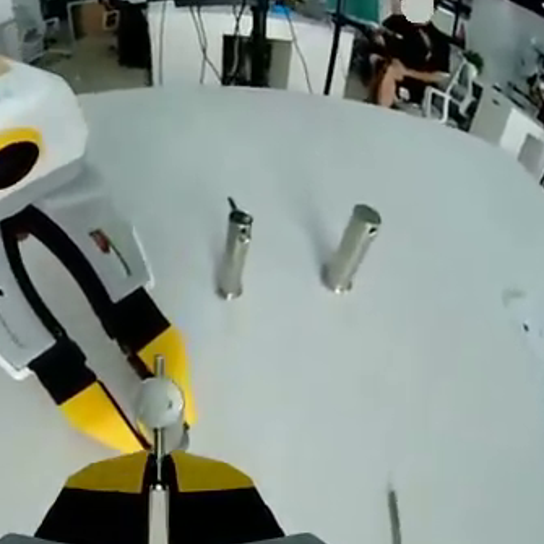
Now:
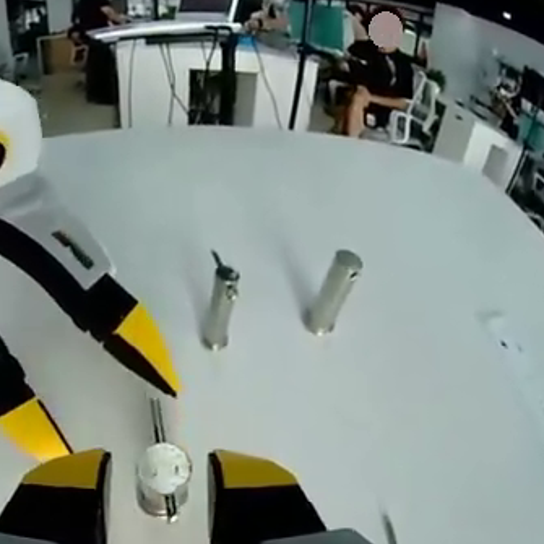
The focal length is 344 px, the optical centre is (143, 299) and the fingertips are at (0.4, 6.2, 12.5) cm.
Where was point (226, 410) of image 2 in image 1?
[235, 362]
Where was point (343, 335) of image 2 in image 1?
[360, 294]
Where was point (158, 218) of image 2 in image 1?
[180, 169]
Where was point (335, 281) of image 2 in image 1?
[353, 237]
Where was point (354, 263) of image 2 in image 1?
[373, 219]
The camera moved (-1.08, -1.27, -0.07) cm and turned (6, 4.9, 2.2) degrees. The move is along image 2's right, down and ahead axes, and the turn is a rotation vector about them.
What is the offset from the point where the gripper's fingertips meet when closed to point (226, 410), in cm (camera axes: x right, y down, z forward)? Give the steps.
In image 1: (235, 362)
Lens distortion: too large to triangulate
Depth ≈ 19.4 cm
Right of the camera ≈ 5.0 cm
Down from the camera ≈ 6.6 cm
From the fingertips = (right, down, depth) - fingertips = (5.0, 6.6, 19.4) - (0.4, 6.2, 12.5) = (4.6, 0.4, 6.9) cm
Between the fingers? no
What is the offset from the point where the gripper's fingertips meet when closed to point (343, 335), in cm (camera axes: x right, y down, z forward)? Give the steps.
In image 1: (360, 294)
Lens distortion: too large to triangulate
Depth ≈ 22.5 cm
Right of the camera ≈ 14.9 cm
Down from the camera ≈ 2.7 cm
From the fingertips = (right, down, depth) - fingertips = (14.9, 2.7, 22.5) - (0.4, 6.2, 12.5) = (14.5, -3.5, 10.0) cm
Between the fingers? no
